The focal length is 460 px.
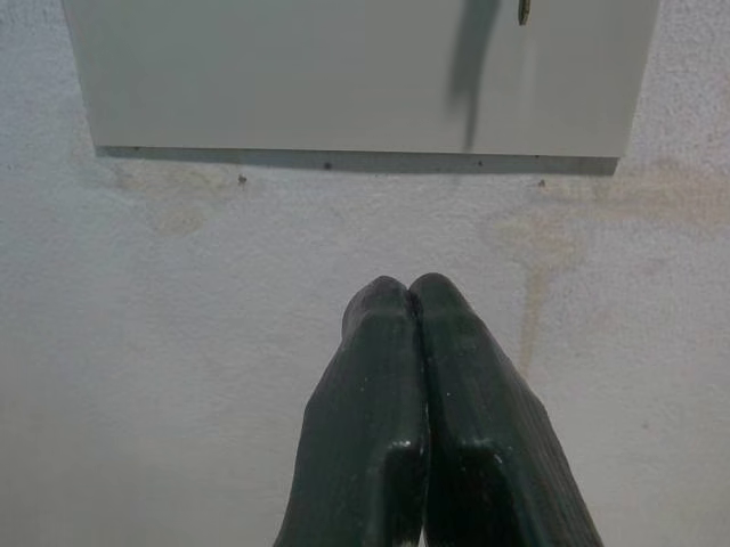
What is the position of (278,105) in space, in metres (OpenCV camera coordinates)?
(-0.045, -0.085, 0.239)

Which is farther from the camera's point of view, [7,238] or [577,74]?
[7,238]

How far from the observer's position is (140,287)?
0.299 metres

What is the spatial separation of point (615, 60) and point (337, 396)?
0.217 meters

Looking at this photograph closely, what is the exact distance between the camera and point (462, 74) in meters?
0.218

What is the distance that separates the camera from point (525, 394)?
6.6cm

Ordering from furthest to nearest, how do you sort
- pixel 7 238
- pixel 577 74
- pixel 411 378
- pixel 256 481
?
1. pixel 256 481
2. pixel 7 238
3. pixel 577 74
4. pixel 411 378

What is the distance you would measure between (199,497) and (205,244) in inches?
8.63

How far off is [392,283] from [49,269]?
30.2 cm

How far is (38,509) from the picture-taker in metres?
0.404

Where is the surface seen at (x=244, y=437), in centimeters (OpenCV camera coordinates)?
(-8.8, 12.3, 33.4)

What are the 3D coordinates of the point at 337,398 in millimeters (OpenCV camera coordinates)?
(-4, 18, 63)

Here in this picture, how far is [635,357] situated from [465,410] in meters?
0.256

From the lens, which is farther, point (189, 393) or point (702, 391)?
point (189, 393)

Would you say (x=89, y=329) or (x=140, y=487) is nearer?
(x=89, y=329)

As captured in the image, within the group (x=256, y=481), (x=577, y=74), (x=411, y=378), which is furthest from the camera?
(x=256, y=481)

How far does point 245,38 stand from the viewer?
228 millimetres

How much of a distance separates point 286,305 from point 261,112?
11.5 cm

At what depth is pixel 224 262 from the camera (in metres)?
0.282

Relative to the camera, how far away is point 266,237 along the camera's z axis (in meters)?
0.272

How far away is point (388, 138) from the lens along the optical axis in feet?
0.778

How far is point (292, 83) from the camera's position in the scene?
0.233 meters

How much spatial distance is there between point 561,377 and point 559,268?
7.3 centimetres
